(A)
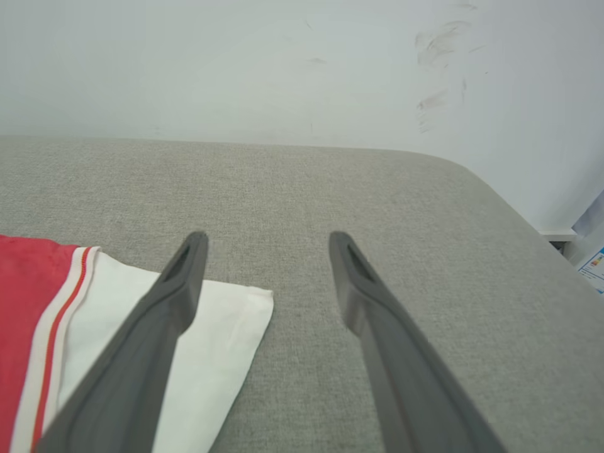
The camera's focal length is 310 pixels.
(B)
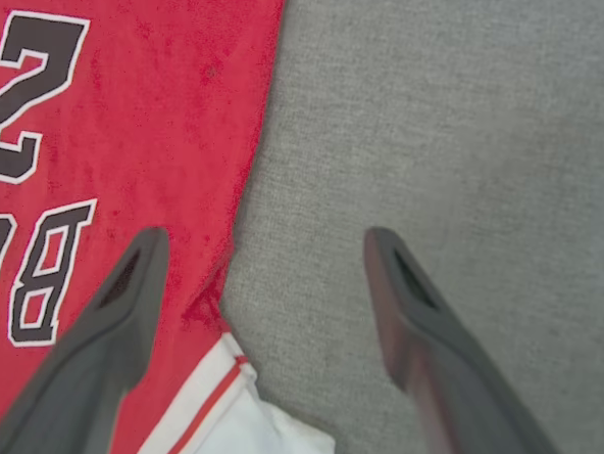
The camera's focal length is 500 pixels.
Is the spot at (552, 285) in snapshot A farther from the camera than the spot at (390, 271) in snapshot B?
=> Yes
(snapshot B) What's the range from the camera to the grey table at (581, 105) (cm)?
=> 19.5
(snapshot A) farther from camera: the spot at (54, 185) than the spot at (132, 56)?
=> No
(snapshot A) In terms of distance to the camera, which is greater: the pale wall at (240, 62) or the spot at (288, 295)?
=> pale wall at (240, 62)
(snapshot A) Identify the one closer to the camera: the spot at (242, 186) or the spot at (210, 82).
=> spot at (242, 186)
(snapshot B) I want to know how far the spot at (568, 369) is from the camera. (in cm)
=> 18.9
